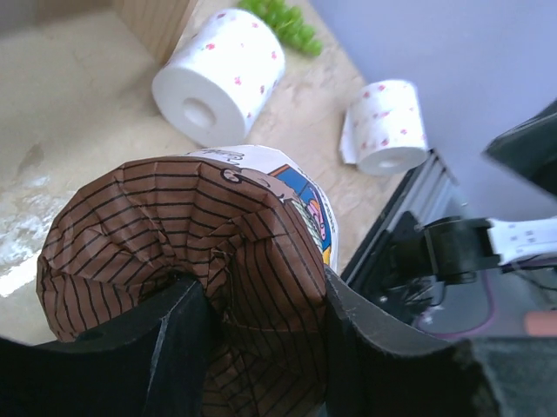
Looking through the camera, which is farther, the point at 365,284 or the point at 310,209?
the point at 365,284

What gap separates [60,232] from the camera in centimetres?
11.8

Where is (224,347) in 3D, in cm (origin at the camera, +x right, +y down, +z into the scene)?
(-2.0, 4.6, 11.4)

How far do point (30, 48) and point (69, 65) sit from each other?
3.3 cm

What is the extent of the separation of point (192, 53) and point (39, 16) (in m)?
0.169

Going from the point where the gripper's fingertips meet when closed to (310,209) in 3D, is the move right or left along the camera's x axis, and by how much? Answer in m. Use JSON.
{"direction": "right", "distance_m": 0.019}

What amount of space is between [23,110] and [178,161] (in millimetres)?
300

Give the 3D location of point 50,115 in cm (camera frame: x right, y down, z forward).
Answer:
(-22.6, -9.3, 32.5)

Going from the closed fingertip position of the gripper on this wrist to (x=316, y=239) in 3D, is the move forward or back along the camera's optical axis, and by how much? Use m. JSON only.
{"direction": "back", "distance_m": 0.024}

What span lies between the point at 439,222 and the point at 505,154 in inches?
10.09

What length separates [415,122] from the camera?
51.0 centimetres

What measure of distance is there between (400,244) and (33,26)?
0.528 m

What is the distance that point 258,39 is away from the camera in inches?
14.38

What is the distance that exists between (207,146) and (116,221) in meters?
0.302

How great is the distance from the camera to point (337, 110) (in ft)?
1.908

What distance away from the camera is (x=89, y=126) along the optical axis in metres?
0.343

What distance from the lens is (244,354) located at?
0.363 ft

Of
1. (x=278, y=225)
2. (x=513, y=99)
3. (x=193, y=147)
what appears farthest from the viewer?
(x=513, y=99)

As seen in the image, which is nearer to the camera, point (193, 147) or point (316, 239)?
point (316, 239)

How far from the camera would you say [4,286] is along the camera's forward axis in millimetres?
272

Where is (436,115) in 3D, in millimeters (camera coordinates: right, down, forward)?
(302, -189, 667)

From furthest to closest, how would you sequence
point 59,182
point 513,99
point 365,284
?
point 513,99 > point 365,284 > point 59,182

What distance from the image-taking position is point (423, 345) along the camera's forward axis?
0.204 feet

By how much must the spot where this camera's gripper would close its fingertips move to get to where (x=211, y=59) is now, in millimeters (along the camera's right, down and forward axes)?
(-62, -172, 179)

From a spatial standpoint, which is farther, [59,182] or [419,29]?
[419,29]

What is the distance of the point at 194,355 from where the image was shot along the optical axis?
9.9 cm

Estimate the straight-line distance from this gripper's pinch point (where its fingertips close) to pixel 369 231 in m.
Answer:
0.423
